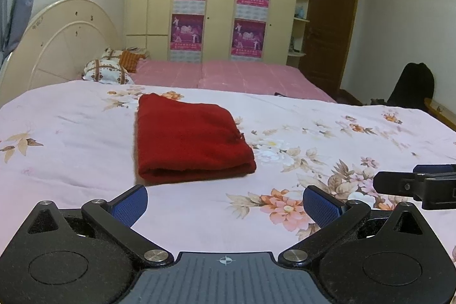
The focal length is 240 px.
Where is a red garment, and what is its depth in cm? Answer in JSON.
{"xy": [186, 142], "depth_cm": 43.0}
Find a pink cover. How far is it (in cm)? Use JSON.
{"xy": [225, 76], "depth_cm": 177.0}
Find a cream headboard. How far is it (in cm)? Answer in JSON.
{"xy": [73, 30], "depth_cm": 137.6}
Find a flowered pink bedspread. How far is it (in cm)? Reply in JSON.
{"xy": [61, 143], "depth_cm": 43.3}
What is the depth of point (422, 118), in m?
0.790
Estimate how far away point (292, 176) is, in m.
0.442
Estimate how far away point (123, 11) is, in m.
2.393
